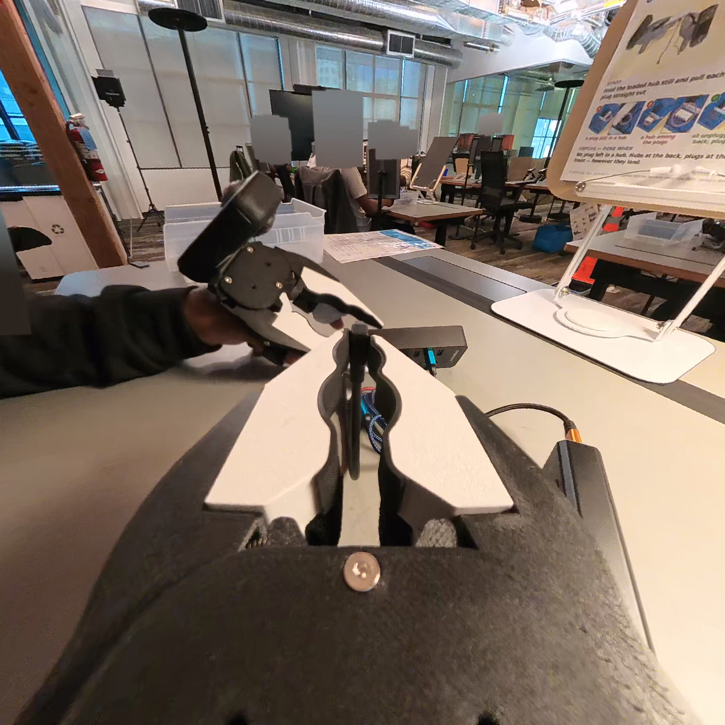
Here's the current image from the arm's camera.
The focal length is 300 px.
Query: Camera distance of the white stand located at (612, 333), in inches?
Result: Around 15.4 in.
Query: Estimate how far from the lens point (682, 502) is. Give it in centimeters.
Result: Around 21.2 cm.
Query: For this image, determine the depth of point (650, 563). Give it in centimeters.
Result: Around 18.0 cm.
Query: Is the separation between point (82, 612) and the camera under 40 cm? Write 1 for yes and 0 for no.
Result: 1
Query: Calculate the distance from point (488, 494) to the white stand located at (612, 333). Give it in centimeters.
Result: Around 44.2 cm.
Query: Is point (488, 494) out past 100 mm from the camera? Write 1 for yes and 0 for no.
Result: 0
